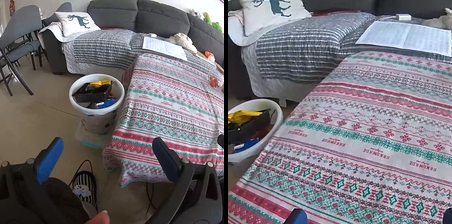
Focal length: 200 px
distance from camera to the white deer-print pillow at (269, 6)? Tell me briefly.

About 89.6 centimetres.

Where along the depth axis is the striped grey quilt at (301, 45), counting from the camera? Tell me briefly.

It's roughly 72.3 centimetres from the lens.

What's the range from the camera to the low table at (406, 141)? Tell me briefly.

Its depth is about 29.8 centimetres.

